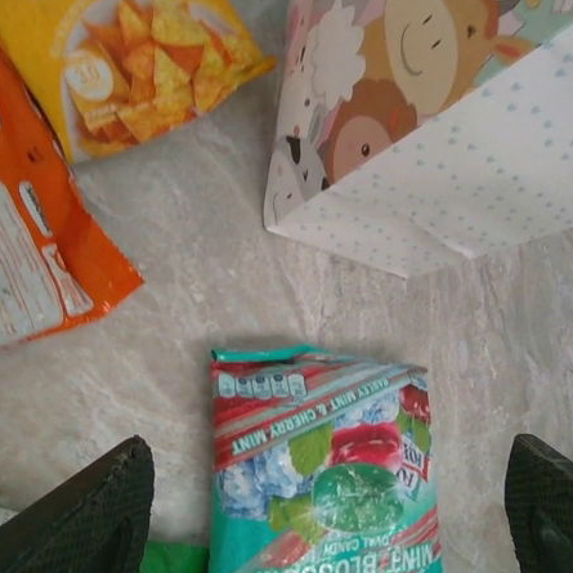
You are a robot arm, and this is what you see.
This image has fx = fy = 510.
### Getting the orange packet at (13, 264) to the green packet at (174, 567) means moving it which way on screen, right or left?
a: left
b: right
b

### In the picture, would the yellow-orange chips packet at (122, 58) be moved right or left to get to the orange packet at (13, 264)?
a: right
b: left
b

### in the photo, does the orange packet at (13, 264) have to go down or up to get to the yellow-orange chips packet at (122, 58)?
a: up
b: down
a

### which way does the green packet at (174, 567) move in the image to get to the yellow-orange chips packet at (122, 58), up or down?
a: down
b: up
b

